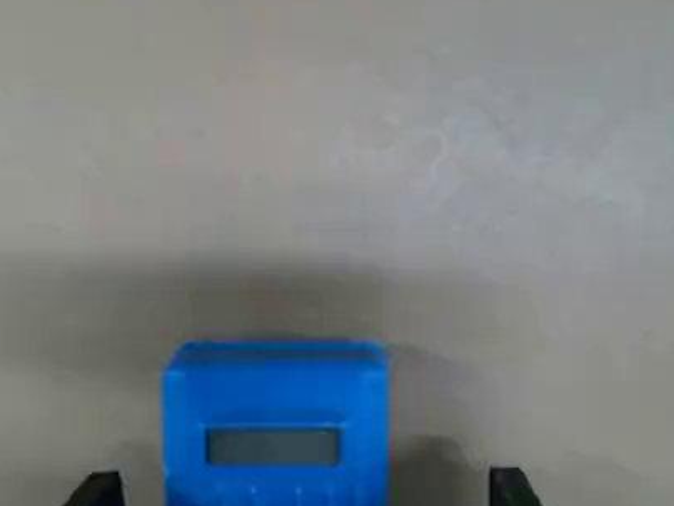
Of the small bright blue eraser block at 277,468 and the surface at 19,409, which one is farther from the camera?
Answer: The surface at 19,409.
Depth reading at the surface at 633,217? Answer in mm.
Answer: It's 175 millimetres away.
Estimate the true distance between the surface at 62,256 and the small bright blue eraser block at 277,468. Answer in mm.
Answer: About 89 millimetres apart.
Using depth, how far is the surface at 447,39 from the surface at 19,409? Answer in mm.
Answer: roughly 160 millimetres
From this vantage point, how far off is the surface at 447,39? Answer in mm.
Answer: 177 millimetres.
